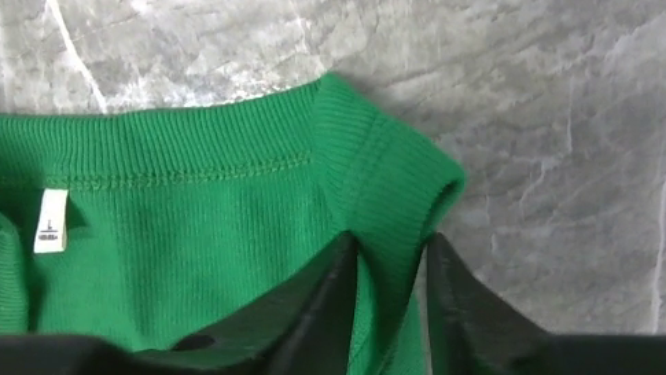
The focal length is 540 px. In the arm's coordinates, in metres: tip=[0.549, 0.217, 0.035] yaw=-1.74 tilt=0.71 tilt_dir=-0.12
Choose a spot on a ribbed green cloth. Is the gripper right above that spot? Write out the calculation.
Ribbed green cloth: at (201, 205)
Spot straight below the gripper: (389, 244)
Error right in the picture ≈ -0.058 m
Error up in the picture ≈ 0.008 m
Picture right, in the arm's axes = (cos(yaw), sin(yaw)) = (cos(-1.74), sin(-1.74)) = (-0.168, -0.986)
Picture up, in the arm's axes = (-sin(yaw), cos(yaw)) = (0.986, -0.168)
Move = error right × picture right + error up × picture up = -0.058 × (-0.168, -0.986) + 0.008 × (0.986, -0.168) = (0.018, 0.056) m
New position = tip + move = (0.549, 0.217) + (0.018, 0.056) = (0.567, 0.273) m
Length of the move = √(0.018² + 0.056²) = 0.059 m
Lined up (within 0.02 m)? 0.059 ≥ 0.02, so no
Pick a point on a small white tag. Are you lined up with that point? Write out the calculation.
Small white tag: at (51, 221)
Spot straight below the gripper: (389, 244)
Error right in the picture ≈ -0.100 m
Error up in the picture ≈ 0.004 m
Picture right, in the arm's axes = (cos(yaw), sin(yaw)) = (cos(-1.74), sin(-1.74)) = (-0.168, -0.986)
Picture up, in the arm's axes = (-sin(yaw), cos(yaw)) = (0.986, -0.168)
Move = error right × picture right + error up × picture up = -0.100 × (-0.168, -0.986) + 0.004 × (0.986, -0.168) = (0.021, 0.098) m
New position = tip + move = (0.549, 0.217) + (0.021, 0.098) = (0.570, 0.315) m
Length of the move = √(0.021² + 0.098²) = 0.100 m
Lined up (within 0.02 m)? 0.100 ≥ 0.02, so no
